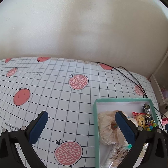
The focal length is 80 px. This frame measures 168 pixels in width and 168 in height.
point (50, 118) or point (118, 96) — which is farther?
point (118, 96)

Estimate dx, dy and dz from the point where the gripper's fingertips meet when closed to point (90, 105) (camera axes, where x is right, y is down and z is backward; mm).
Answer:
(25, 17, -84)

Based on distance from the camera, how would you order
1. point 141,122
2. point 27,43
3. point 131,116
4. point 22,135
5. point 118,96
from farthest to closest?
point 27,43
point 118,96
point 131,116
point 141,122
point 22,135

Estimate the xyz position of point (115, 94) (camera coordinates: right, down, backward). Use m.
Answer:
(0.105, 0.035, -0.244)

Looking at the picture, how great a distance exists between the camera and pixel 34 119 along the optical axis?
16.4 centimetres

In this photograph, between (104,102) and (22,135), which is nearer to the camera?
(22,135)

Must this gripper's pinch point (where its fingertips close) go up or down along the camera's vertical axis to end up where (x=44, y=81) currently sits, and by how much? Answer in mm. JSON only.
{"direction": "up", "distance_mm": 53}

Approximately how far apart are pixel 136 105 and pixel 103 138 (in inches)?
7.10

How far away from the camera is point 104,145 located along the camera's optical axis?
14.7 centimetres

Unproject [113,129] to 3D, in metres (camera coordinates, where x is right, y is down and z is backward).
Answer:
(0.065, 0.096, -0.141)

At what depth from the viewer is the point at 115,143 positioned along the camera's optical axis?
0.420 ft

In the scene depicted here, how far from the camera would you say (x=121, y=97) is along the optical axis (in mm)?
241

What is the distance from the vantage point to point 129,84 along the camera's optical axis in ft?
0.928

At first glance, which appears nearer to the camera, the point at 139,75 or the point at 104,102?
the point at 104,102

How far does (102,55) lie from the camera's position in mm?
347

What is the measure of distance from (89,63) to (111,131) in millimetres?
264

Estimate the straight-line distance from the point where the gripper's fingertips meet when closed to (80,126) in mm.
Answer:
76

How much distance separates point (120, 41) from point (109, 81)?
0.194 meters

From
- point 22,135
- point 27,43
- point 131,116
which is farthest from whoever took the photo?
point 27,43

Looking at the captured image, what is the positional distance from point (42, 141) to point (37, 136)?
12.1 cm

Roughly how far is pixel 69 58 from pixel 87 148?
0.365 meters

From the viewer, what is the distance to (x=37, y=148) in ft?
0.389

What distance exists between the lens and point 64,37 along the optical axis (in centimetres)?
29.3

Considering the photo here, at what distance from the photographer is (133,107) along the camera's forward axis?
22.1cm

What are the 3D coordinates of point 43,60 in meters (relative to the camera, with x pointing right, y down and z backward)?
(-0.176, -0.105, -0.308)

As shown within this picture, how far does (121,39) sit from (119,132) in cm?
34.6

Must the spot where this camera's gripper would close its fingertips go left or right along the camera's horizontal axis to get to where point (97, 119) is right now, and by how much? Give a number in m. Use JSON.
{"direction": "right", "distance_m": 0.035}
